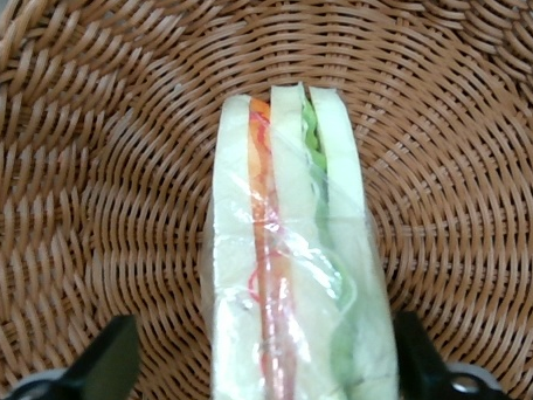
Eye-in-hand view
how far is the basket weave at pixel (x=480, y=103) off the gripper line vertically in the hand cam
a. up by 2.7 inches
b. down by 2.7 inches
a.
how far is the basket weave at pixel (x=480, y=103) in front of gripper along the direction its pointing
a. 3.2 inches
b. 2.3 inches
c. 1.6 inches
c.
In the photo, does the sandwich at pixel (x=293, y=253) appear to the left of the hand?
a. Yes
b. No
b.
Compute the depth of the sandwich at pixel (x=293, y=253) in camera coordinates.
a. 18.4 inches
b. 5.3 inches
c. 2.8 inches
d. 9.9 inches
b.
